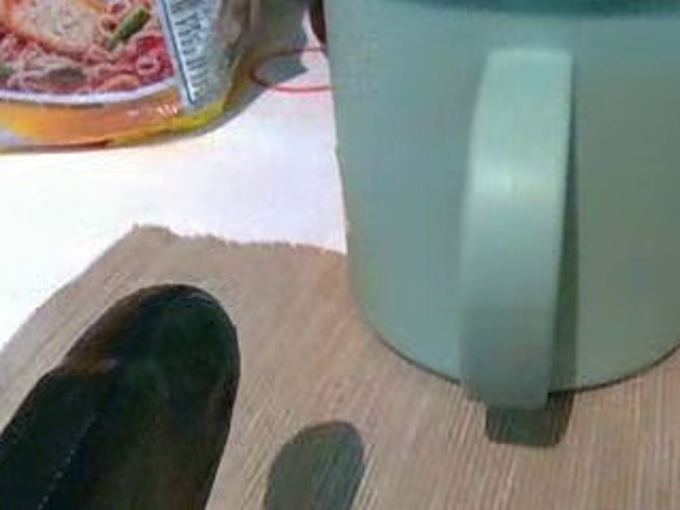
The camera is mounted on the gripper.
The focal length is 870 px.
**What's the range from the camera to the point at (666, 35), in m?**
0.121 metres

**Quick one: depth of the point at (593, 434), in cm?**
14.8 centimetres

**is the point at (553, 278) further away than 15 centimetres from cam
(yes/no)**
no

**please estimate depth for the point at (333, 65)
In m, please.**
0.154 metres

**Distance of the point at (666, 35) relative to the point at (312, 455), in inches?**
3.6 inches

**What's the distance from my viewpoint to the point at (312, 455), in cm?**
15.2 centimetres

